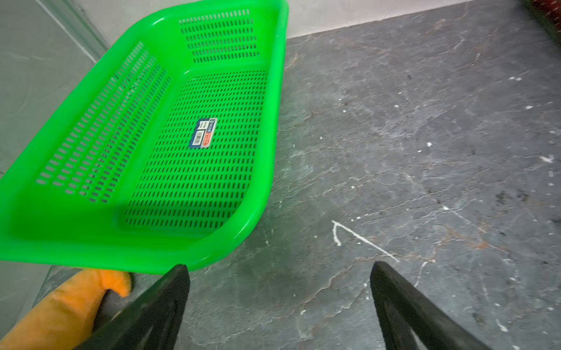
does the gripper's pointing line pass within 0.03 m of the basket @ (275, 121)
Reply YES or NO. NO
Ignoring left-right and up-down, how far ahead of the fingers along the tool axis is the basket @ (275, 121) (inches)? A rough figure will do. Roughly 4 in
